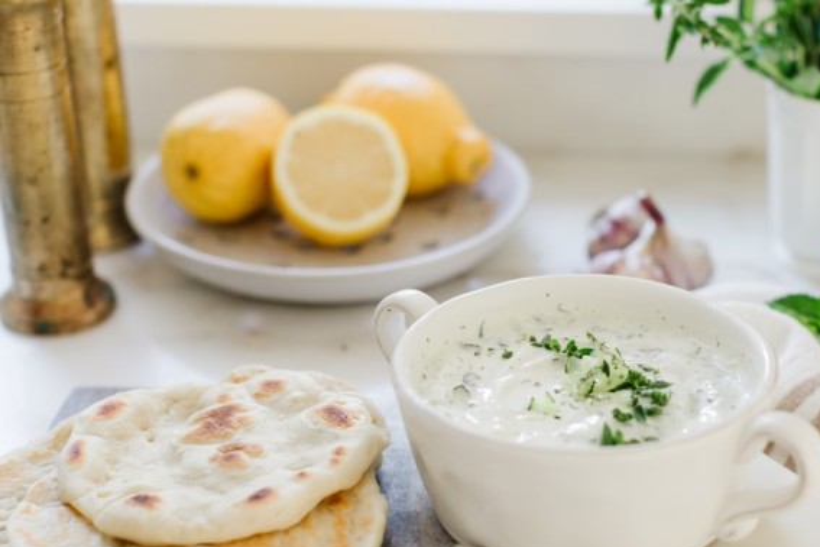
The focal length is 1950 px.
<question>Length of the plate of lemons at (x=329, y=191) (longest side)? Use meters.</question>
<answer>approx. 0.200 meters</answer>
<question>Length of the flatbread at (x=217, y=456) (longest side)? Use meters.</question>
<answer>approx. 0.122 meters</answer>
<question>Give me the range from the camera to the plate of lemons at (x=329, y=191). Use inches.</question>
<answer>approx. 37.8 inches</answer>
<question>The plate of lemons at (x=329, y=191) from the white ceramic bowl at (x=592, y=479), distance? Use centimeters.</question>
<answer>approx. 33.8 centimeters</answer>
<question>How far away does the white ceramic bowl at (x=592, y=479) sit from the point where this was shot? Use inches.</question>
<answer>approx. 26.4 inches</answer>
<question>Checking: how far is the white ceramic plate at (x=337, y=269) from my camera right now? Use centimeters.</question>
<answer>approx. 93.3 centimeters</answer>
